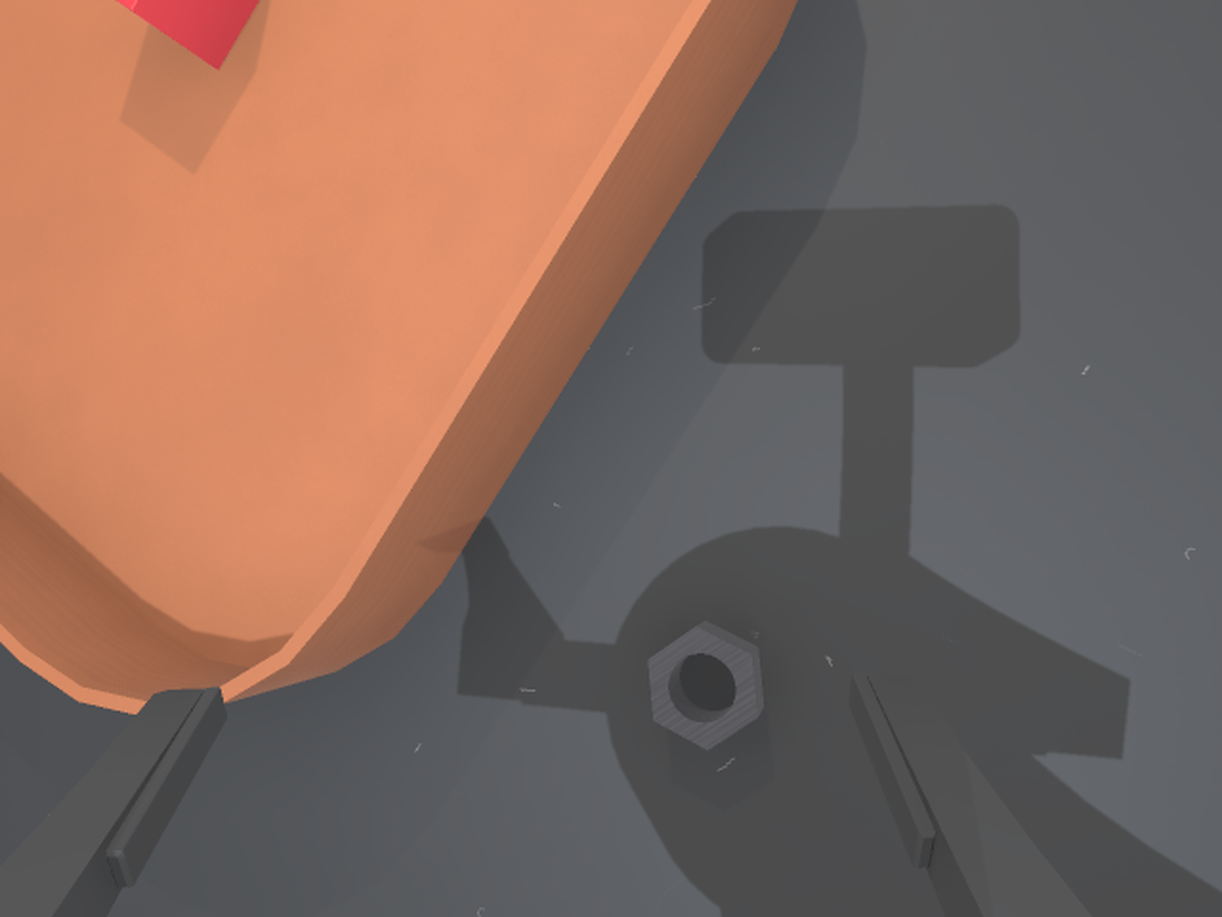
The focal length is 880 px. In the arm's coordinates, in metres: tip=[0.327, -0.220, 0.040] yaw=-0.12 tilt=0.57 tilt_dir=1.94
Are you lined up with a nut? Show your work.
Nut: at (692, 715)
Going straight down, the gripper lands at: (681, 618)
Gap right in the image ≈ 0.004 m
Gap up in the image ≈ -0.023 m
Image right, in the arm's axes = (cos(yaw), sin(yaw)) = (cos(-0.12), sin(-0.12)) = (0.993, -0.120)
Image up, in the arm's axes = (-sin(yaw), cos(yaw)) = (0.120, 0.993)
Move = gap right × image right + gap up × image up = 0.004 × (0.993, -0.120) + (-0.023) × (0.120, 0.993) = (0.001, -0.023) m
Target = tip + move = (0.327, -0.220) + (0.001, -0.023) = (0.328, -0.243) m
Distance to move = √(0.001² + (-0.023)²) = 0.023 m
Lined up (within 0.02 m)? 0.023 ≥ 0.02, so no
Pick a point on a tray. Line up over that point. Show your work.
Tray: at (310, 304)
Going straight down, the gripper lands at: (681, 618)
Gap right in the image ≈ -0.111 m
Gap up in the image ≈ 0.091 m
Image right, in the arm's axes = (cos(yaw), sin(yaw)) = (cos(-0.12), sin(-0.12)) = (0.993, -0.120)
Image up, in the arm's axes = (-sin(yaw), cos(yaw)) = (0.120, 0.993)
Move = gap right × image right + gap up × image up = -0.111 × (0.993, -0.120) + 0.091 × (0.120, 0.993) = (-0.099, 0.104) m
Target = tip + move = (0.327, -0.220) + (-0.099, 0.104) = (0.228, -0.116) m
Distance to move = √((-0.099)² + 0.104²) = 0.144 m
Lined up to begin with (within 0.02 m)? 0.144 ≥ 0.02, so no
